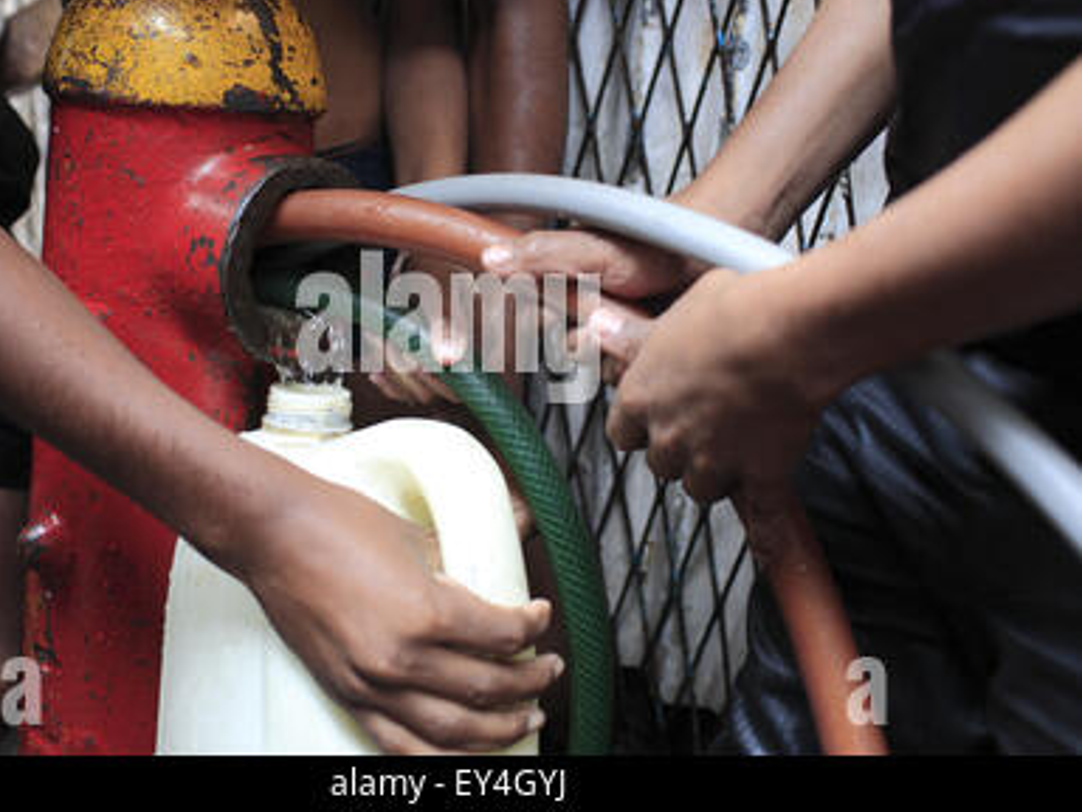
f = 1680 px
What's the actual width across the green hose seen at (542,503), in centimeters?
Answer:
approximately 2.5 cm
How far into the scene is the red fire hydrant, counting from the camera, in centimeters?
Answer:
approximately 109.8 cm
